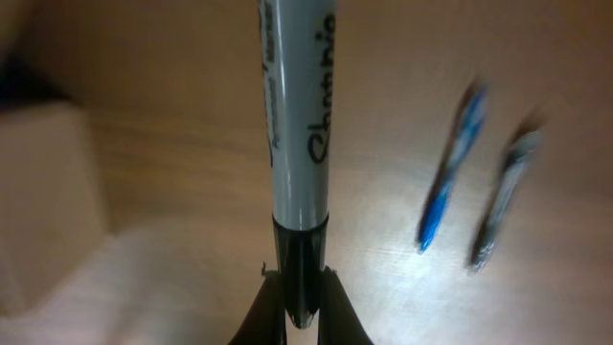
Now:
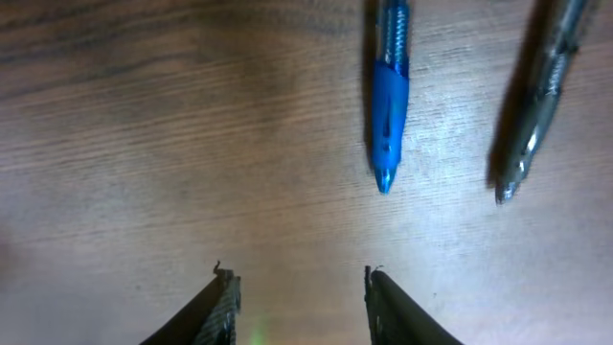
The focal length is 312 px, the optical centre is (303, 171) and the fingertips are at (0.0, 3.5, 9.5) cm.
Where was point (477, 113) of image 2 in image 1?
[464, 228]
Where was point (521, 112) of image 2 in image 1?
[484, 231]
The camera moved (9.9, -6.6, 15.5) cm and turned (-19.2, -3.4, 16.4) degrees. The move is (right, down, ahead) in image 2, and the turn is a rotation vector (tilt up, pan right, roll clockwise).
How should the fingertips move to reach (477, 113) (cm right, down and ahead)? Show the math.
Match in image 1: (464, 228)
Lens distortion: small
Without the rotation = (464, 228) rotated by (19.2, 3.4, -16.4) degrees = (487, 70)
Shift in y = 70 - 113 = -43 px
Pixels from centre = 70 - 171 = -101 px
Depth = (focal length · move down - pixels from centre · move ahead) / shift = (312 · (-6.6) - (-101) · 15.5) / (-43) = (-2059.2 - (-1565.5)) / (-43) = -493.7 / (-43) = 11.5 cm
Right of the camera = (x - centre x) · depth / focal length = (477 - 303) · 11.5 / 312 = 6.4 cm
Down from the camera = (y - centre y) · depth / focal length = (113 - 171) · 11.5 / 312 = -2.1 cm
From the fingertips = (right, down, depth) - fingertips = (6.4, -2.1, 11.5) - (0.0, 3.5, 9.5) = (6.4, -5.6, 2.0) cm
Would the fingertips close on that exact spot? no
